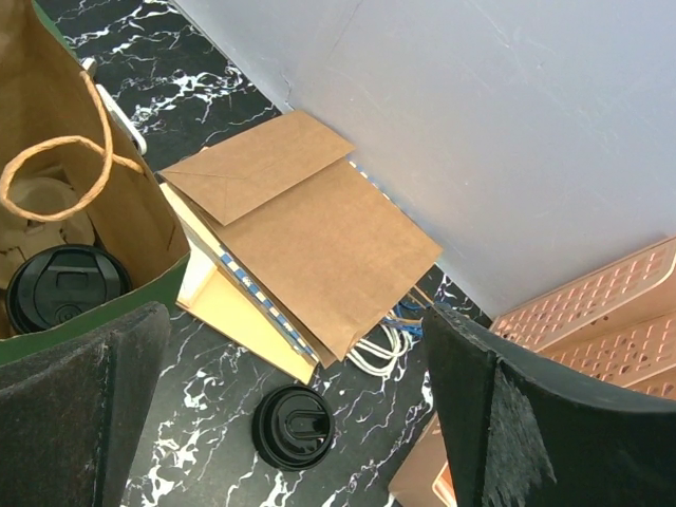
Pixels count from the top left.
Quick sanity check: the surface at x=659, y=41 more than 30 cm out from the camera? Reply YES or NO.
YES
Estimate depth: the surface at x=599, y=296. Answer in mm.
517 mm
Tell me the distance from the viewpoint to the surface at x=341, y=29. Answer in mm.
591 mm
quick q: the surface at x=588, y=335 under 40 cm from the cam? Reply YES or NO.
NO
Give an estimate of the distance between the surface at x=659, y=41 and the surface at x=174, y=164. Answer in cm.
51.2 cm
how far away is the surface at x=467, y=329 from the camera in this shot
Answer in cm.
11.8 cm
